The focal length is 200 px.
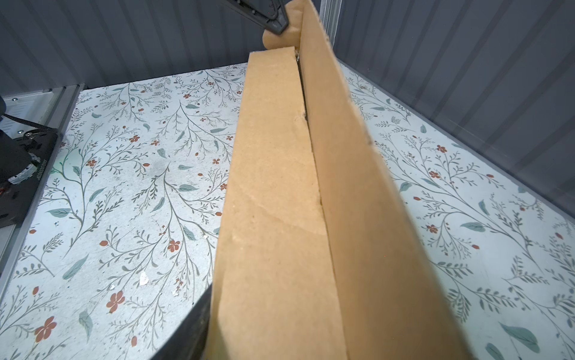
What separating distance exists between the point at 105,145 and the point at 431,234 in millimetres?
561

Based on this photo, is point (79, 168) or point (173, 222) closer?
point (173, 222)

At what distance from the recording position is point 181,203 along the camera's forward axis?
11.90 inches

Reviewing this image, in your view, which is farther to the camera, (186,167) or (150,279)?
(186,167)

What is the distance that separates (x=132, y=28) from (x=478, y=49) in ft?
2.455

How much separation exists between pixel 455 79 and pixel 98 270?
665 millimetres

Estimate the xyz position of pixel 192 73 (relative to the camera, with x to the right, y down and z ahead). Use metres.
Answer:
(-0.236, -0.266, 0.568)

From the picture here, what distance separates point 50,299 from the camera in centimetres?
22.3

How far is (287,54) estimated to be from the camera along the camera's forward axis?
0.663ft

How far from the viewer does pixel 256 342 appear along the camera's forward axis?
0.198 feet

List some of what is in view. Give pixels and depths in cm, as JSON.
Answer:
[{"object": "box", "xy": [280, 218], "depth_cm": 8.5}]

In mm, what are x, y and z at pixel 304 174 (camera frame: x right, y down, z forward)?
(14, 0, 101)

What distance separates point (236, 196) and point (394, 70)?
0.600 m

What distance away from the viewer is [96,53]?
19.98 inches

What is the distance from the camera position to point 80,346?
19.8cm

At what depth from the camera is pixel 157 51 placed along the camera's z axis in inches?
21.76

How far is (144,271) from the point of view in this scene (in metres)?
0.242

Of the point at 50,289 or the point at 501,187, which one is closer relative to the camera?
the point at 50,289
